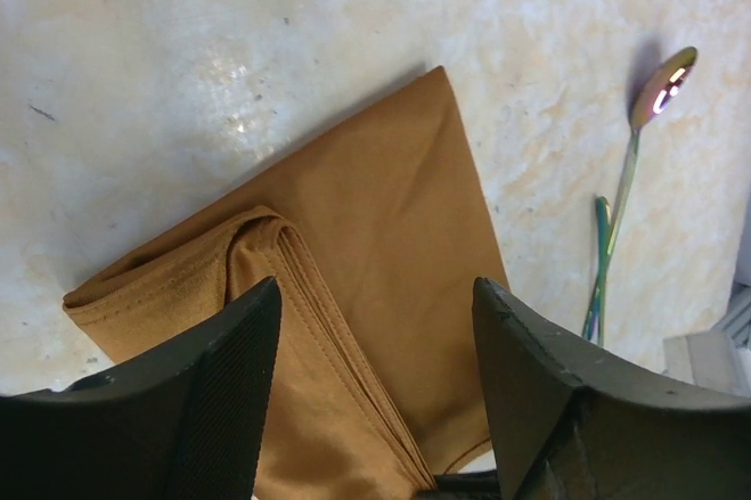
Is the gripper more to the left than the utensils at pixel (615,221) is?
Yep
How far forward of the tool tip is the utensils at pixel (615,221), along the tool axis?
Around 14.3 cm
